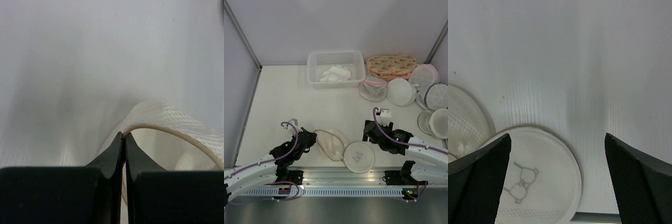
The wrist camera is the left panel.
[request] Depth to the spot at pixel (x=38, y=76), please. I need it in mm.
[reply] 175 mm
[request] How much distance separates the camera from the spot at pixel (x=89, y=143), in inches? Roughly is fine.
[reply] 8 in
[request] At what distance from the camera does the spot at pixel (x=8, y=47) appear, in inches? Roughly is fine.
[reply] 6 in
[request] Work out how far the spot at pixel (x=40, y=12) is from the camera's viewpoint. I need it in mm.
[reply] 177 mm
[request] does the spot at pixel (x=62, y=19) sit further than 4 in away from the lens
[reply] Yes
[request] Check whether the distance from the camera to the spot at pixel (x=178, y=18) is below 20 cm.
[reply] No
